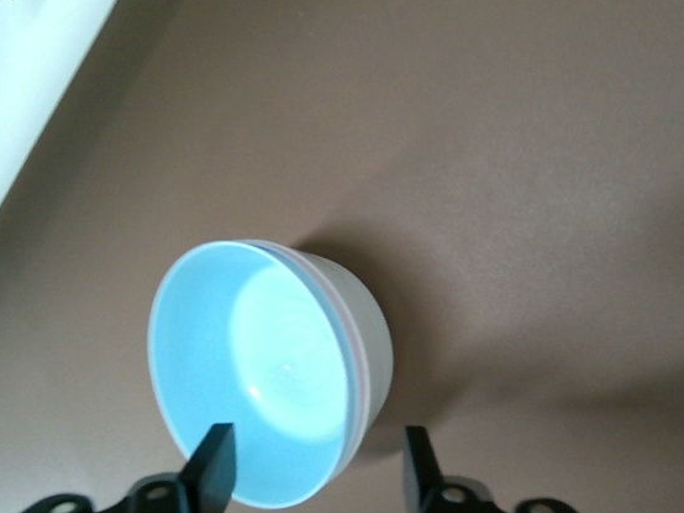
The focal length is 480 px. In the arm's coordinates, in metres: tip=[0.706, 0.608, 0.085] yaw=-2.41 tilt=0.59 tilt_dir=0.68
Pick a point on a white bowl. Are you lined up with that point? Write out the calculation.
White bowl: pixel (369, 346)
Spot straight below the gripper: (428, 380)
Gap right in the picture ≈ -0.013 m
Gap up in the picture ≈ 0.023 m
Picture right, in the arm's axes = (cos(yaw), sin(yaw)) = (cos(-2.41), sin(-2.41)) = (-0.744, -0.668)
Picture up, in the arm's axes = (-sin(yaw), cos(yaw)) = (0.668, -0.744)
Move = gap right · picture right + gap up · picture up = -0.013 · (-0.744, -0.668) + 0.023 · (0.668, -0.744) = (0.025, -0.008) m
New position = tip + move = (0.706, 0.608) + (0.025, -0.008) = (0.731, 0.600) m
Distance to move = √(0.025² + (-0.008)²) = 0.026 m
Lined up (within 0.02 m)? 0.026 ≥ 0.02, so no
